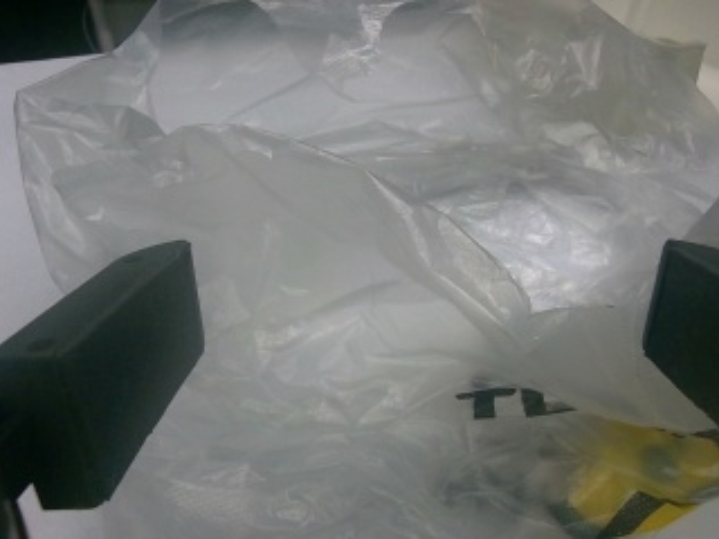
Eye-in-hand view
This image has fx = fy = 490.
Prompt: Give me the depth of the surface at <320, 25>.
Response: The depth of the surface at <320, 25> is 21.7 cm.

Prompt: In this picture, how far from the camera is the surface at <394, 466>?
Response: The distance from the camera to the surface at <394, 466> is 14.7 cm.

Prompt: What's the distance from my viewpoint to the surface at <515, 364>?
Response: The surface at <515, 364> sits 11.8 cm from the camera.

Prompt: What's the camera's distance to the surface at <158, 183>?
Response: In this image, the depth of the surface at <158, 183> is roughly 12.1 cm.

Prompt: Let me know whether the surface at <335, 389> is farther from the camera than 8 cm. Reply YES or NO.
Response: YES

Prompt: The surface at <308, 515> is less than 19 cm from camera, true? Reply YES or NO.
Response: YES

